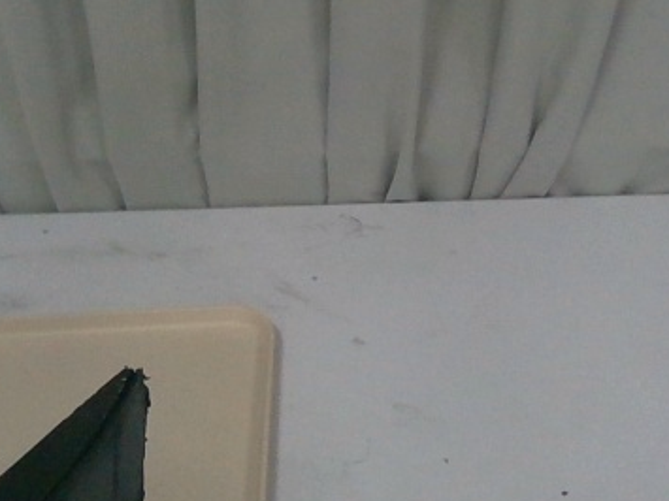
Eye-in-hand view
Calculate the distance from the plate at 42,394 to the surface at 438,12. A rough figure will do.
37 centimetres
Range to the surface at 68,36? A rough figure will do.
54 centimetres
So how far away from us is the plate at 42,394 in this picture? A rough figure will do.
48 centimetres
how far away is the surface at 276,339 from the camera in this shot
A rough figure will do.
51 centimetres
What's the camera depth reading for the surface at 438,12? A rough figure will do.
53 centimetres
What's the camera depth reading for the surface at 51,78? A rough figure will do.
56 centimetres
